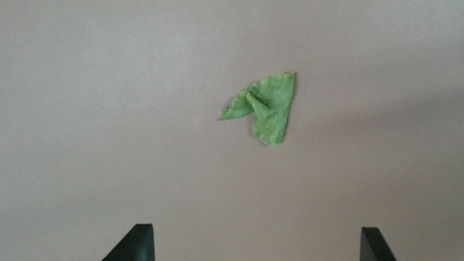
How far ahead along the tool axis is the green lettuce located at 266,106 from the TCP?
About 38.2 cm.
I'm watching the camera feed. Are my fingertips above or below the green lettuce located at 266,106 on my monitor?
Below.
